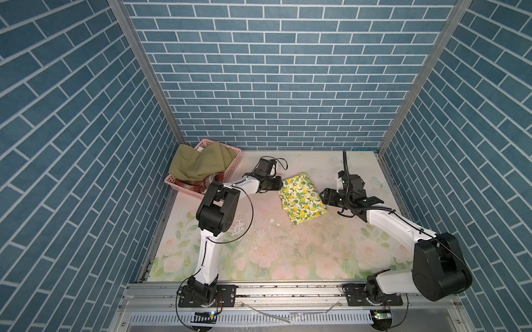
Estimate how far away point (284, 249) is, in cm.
86.6
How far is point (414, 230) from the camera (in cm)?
49.5
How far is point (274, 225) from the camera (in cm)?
93.4
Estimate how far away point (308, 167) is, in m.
1.167
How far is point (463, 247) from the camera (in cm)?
72.3
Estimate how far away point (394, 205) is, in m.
1.026
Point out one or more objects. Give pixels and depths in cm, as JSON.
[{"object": "aluminium base rail", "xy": [295, 306], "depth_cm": 73.5}, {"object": "olive green skirt", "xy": [187, 163], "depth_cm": 108.8}]
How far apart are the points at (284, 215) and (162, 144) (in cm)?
70.8
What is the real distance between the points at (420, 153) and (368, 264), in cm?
55.9
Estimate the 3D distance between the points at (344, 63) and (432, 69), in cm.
37.9
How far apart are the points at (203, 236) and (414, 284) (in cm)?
55.5
